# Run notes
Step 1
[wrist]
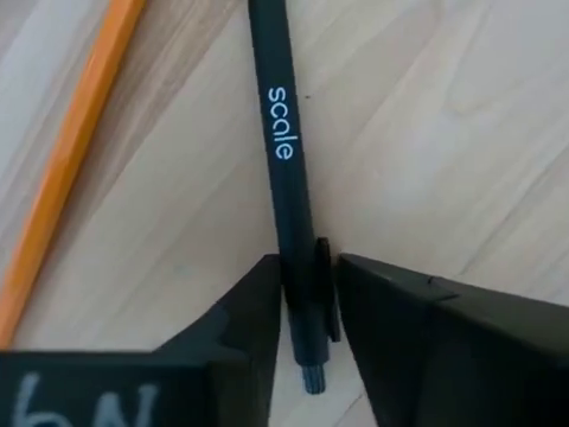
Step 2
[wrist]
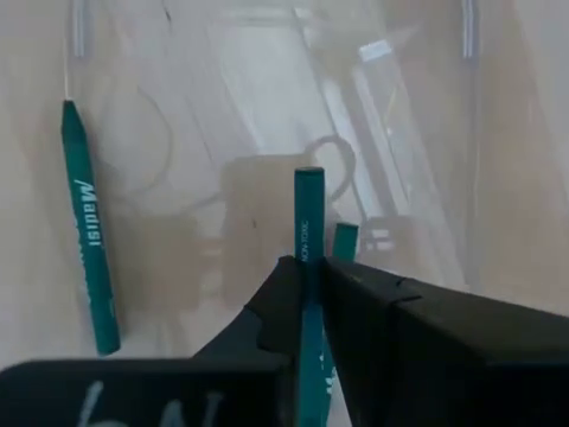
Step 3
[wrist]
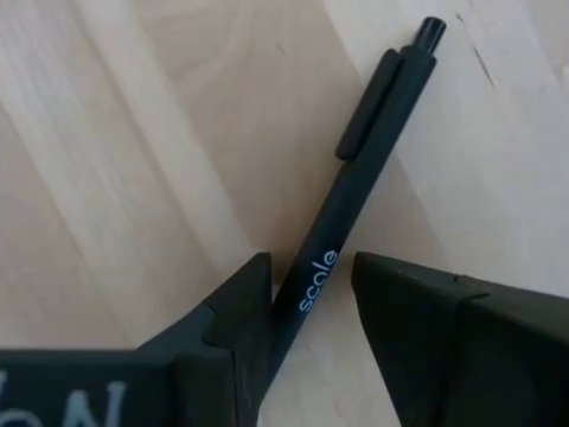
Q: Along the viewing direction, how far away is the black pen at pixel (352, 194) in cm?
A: 10.1 cm
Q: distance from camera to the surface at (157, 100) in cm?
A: 10.5 cm
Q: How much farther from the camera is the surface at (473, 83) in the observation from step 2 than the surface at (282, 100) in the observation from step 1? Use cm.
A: 4.9 cm
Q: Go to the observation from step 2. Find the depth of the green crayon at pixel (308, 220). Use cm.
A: 10.2 cm
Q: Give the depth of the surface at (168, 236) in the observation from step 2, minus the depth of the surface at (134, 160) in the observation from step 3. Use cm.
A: 3.3 cm
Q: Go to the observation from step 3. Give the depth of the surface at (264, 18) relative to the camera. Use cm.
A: 10.4 cm
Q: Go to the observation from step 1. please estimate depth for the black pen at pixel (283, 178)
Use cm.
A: 9.6 cm
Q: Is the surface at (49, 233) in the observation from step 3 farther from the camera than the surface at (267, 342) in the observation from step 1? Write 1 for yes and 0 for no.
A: 1
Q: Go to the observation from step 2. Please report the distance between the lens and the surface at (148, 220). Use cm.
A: 13.8 cm
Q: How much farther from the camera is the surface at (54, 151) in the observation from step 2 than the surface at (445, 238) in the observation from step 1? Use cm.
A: 3.4 cm
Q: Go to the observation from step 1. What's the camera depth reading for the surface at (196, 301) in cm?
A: 10.5 cm
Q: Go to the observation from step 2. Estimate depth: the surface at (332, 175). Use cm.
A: 14.1 cm
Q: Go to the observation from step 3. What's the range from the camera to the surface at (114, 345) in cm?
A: 11.0 cm
